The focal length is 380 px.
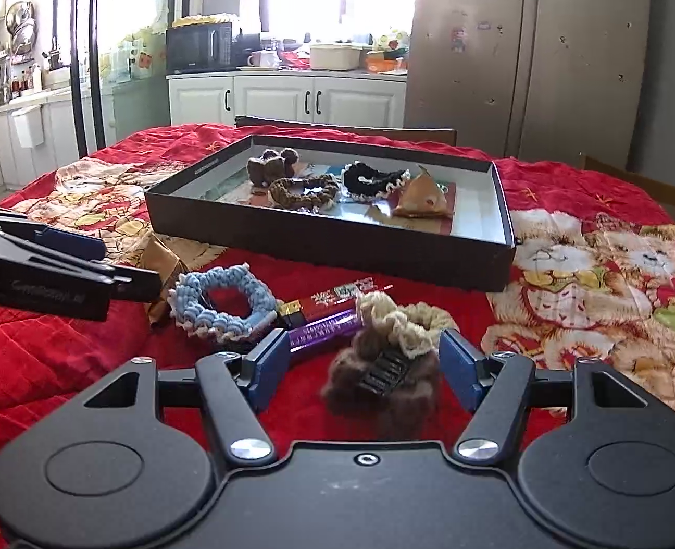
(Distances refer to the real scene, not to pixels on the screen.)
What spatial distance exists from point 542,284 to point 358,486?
0.279m

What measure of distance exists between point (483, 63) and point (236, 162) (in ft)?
3.602

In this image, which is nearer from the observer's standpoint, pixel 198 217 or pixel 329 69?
pixel 198 217

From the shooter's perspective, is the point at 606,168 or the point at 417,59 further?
the point at 417,59

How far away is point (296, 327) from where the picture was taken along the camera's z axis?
0.234m

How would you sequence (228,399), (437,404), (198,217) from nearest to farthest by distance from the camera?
(228,399)
(437,404)
(198,217)

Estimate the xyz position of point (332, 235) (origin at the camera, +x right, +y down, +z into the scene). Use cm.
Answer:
(-0.4, -2.9, 28.4)

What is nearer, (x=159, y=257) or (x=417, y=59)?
(x=159, y=257)

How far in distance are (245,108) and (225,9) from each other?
777mm

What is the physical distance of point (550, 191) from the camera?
45.0 centimetres

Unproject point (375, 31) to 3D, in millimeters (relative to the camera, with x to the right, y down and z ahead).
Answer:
(187, -1294, 1782)

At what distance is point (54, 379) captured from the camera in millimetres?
184

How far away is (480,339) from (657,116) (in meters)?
1.434

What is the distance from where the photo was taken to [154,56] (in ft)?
6.012

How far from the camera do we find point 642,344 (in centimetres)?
21.1

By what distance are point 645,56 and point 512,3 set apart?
556 mm

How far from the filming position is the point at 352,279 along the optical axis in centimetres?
28.6

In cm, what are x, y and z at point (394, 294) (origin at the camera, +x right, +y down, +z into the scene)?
(3.9, 1.4, 26.8)

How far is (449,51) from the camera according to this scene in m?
1.152

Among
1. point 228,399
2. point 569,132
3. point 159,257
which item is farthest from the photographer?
point 569,132

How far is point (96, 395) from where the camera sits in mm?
68

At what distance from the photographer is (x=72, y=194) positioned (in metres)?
0.421

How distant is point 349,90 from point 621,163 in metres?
1.238
